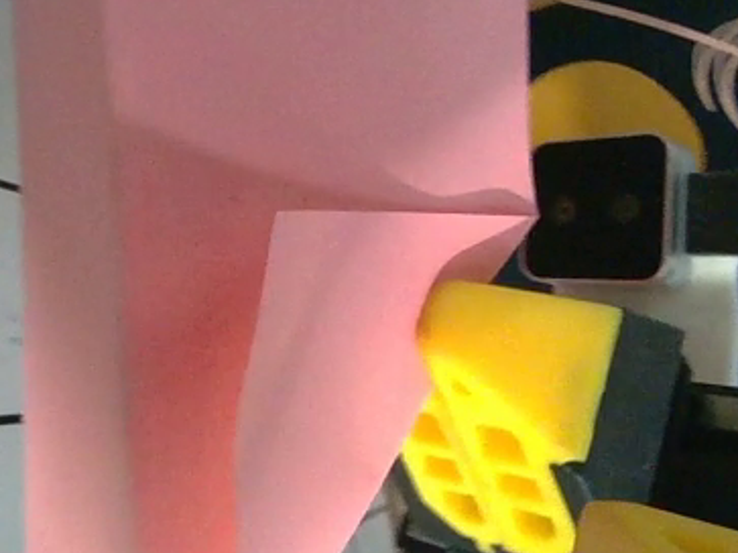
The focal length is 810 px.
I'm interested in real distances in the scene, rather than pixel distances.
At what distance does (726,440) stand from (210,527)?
135mm

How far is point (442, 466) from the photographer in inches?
7.07

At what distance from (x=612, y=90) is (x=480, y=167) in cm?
62.8

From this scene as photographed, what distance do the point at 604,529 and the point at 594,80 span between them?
0.715 metres

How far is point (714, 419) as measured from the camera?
0.208 metres

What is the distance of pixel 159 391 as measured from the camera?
0.123m

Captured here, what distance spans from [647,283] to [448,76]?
0.323 feet

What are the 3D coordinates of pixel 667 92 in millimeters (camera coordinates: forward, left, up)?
(733, -259, 161)

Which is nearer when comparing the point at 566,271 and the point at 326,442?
the point at 326,442

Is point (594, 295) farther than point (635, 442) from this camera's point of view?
Yes

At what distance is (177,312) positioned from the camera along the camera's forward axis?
0.409 feet

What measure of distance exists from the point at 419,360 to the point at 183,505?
53mm

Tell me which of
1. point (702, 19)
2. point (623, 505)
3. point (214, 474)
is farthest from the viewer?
point (702, 19)

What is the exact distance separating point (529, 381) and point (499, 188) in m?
0.041

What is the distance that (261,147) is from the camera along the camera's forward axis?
133 millimetres

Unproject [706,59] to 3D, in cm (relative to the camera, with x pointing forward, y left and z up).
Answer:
(72.5, -28.8, 18.7)

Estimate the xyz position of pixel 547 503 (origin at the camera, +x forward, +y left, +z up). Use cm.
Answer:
(16.4, -3.4, -4.4)

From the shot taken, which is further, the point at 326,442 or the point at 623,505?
the point at 326,442

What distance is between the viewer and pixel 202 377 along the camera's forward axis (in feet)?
0.416

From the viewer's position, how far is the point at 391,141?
151 mm

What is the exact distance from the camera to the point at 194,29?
12.7 centimetres

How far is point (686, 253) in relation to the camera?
229 millimetres

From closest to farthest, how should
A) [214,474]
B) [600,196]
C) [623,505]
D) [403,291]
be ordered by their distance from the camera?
[623,505] < [214,474] < [403,291] < [600,196]
